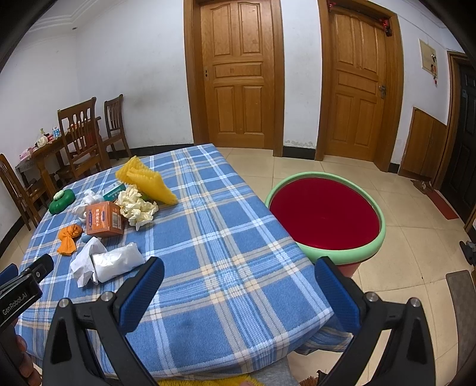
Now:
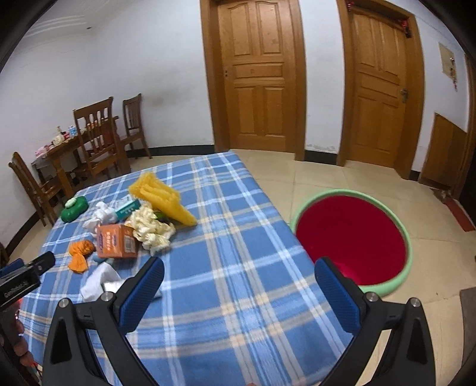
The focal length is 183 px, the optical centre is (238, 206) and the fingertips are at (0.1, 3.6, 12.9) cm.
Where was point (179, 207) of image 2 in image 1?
[162, 184]
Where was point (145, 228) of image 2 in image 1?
[131, 204]
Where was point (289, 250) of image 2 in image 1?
[261, 219]
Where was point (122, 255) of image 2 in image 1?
[110, 230]
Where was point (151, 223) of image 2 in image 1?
[136, 201]
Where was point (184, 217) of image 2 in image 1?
[167, 195]
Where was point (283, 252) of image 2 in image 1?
[257, 220]
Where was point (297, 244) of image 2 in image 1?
[269, 214]
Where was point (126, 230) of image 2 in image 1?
[114, 207]
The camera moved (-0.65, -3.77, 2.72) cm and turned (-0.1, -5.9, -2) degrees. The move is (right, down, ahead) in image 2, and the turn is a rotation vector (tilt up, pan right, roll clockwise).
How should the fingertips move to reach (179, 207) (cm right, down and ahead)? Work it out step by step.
Match in image 1: (162, 184)
Lens distortion: small
With the camera's turn undone = (162, 184) rotated by (0.1, 5.9, 2) degrees = (184, 182)
Shift in y = 182 - 207 = -25 px
Pixels from centre = 182 - 206 = -24 px
Depth = (focal length × move down - pixels from centre × move ahead) / shift = (183 × (-3.77) - (-24) × 2.72) / (-25) = (-689.91 - (-65.28)) / (-25) = -624.63 / (-25) = 25.0 cm
Right of the camera ≈ -8.4 cm
Down from the camera ≈ 0.1 cm
Offset = (right, down, depth) - fingertips = (-8.4, 0.1, 25.0) - (0.1, 3.6, 12.9) = (-8.5, -3.5, 12.1) cm
Would the fingertips close on that exact spot? no
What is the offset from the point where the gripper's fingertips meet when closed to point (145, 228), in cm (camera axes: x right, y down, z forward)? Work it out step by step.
Match in image 1: (131, 204)
Lens distortion: too large to triangulate
Depth ≈ 22.1 cm
Right of the camera ≈ -12.4 cm
Down from the camera ≈ 3.0 cm
Offset = (right, down, depth) - fingertips = (-12.4, 3.0, 22.1) - (0.1, 3.6, 12.9) = (-12.5, -0.6, 9.2) cm
Would the fingertips close on that exact spot? no
